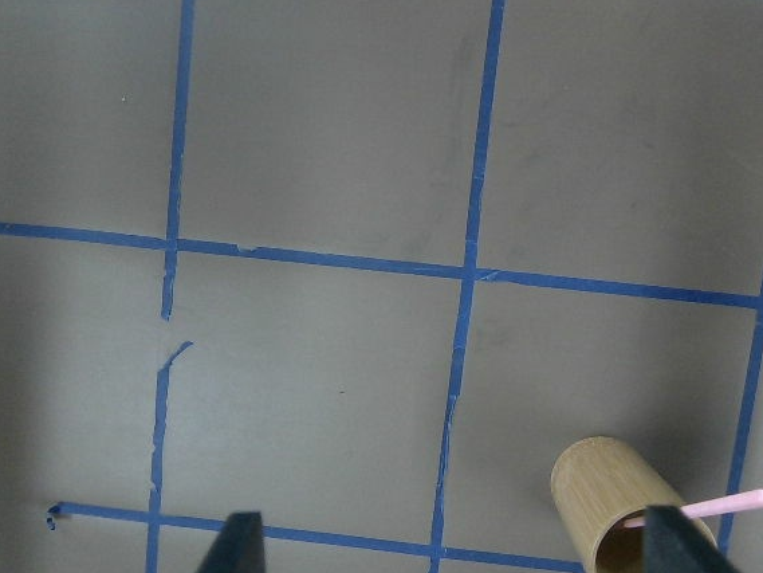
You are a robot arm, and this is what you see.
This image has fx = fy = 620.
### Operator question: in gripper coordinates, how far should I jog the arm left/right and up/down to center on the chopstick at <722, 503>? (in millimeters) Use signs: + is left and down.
(-155, 70)

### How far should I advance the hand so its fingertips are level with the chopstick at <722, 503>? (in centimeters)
16.2

